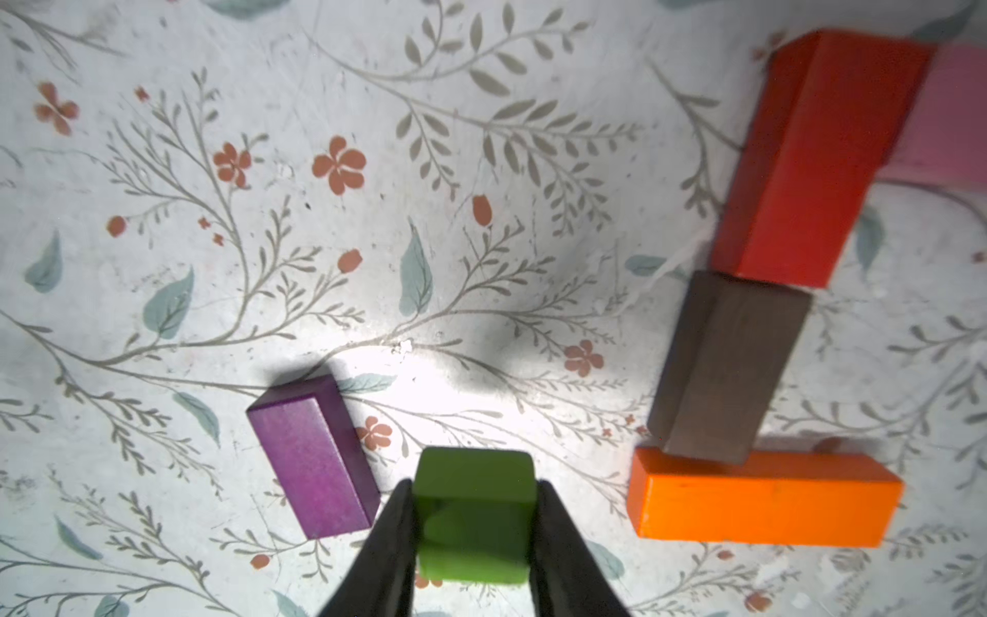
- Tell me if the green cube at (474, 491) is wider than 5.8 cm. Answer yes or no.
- No
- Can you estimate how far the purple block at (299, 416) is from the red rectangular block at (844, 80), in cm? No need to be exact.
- 19 cm
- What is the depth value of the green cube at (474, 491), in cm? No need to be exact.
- 8 cm
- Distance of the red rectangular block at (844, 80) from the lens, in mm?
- 90 mm
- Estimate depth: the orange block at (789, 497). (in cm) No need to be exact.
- 13 cm
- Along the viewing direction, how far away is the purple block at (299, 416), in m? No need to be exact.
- 0.12 m
